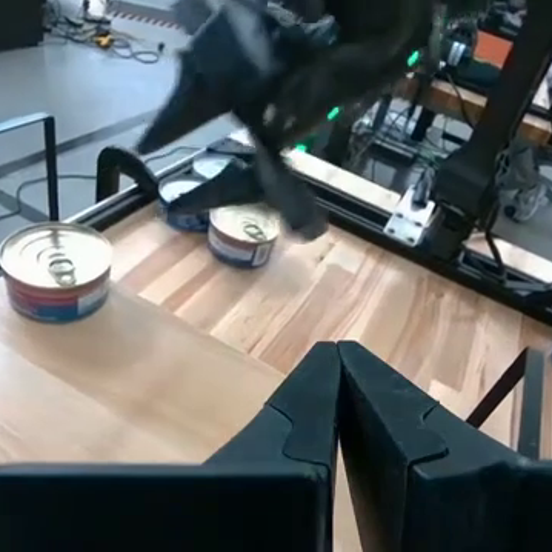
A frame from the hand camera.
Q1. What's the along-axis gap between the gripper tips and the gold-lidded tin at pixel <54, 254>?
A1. 30.1 centimetres

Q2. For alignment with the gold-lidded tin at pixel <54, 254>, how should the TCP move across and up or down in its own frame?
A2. 21.3 centimetres to the left, 6.7 centimetres down

